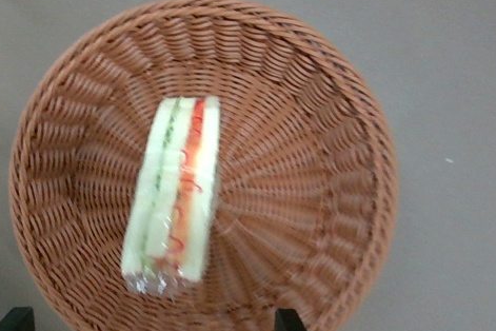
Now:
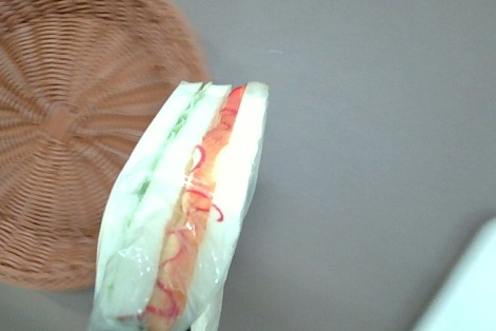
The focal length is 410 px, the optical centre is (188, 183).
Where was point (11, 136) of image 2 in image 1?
[134, 188]
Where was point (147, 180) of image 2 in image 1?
moved
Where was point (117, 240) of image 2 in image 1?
moved
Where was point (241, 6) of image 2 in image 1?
[426, 103]
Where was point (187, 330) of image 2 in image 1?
on the gripper
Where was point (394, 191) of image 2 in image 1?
out of view
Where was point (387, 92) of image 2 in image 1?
out of view
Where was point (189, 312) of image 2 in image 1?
moved
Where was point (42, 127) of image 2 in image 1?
hidden
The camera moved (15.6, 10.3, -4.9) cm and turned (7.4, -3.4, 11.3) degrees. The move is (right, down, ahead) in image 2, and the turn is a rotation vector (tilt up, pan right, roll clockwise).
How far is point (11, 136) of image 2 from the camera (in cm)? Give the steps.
Same point in image 1: (134, 188)
Lens distortion: small
Without the rotation = (134, 188) rotated by (-7.4, 3.4, -11.3) degrees = (165, 249)
Disparity in x = 165 - 11 = 154 px
Pixels from centre = 165 - 188 = -23 px
Depth = (focal length * move right - pixels from centre * move ahead) / disparity = (410 * 15.6 - (-23) * (-4.9)) / 154 = (6396 - 112.7) / 154 = 6283.3 / 154 = 40.8 cm
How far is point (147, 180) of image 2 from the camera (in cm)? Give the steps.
Same point in image 1: it moved, so can't triangulate
Depth ~ 14.8 cm
